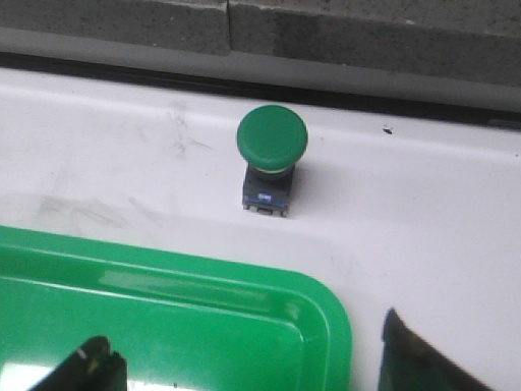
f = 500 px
the green button horizontal side vs hand - Right.
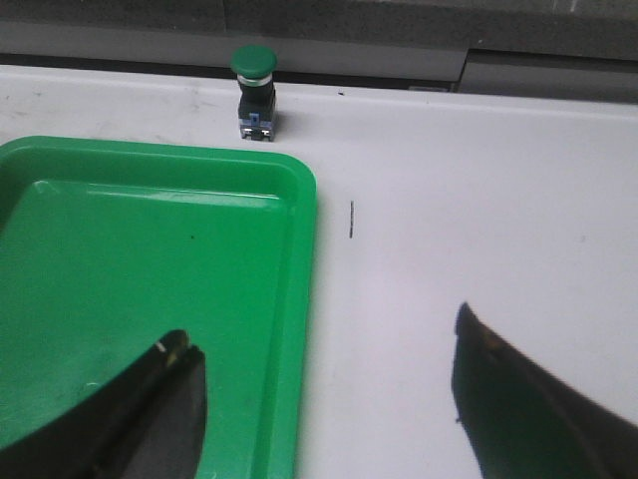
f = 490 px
the green button horizontal side vs hand - Left.
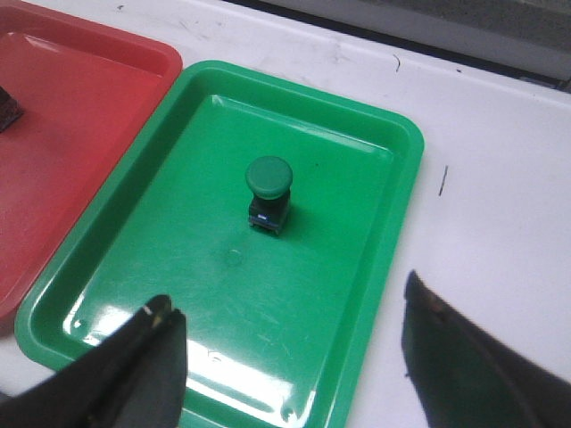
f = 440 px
the green button horizontal side vs hand - Left.
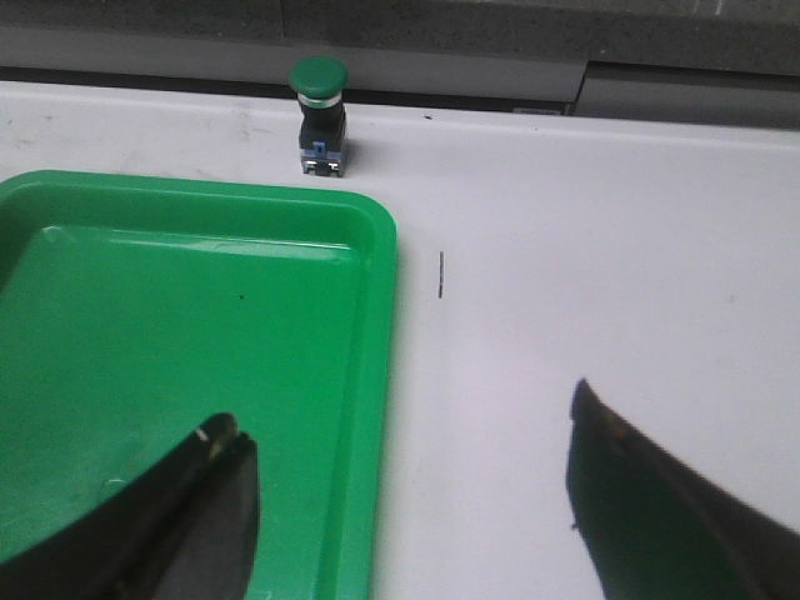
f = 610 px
the green button horizontal side vs hand - Left.
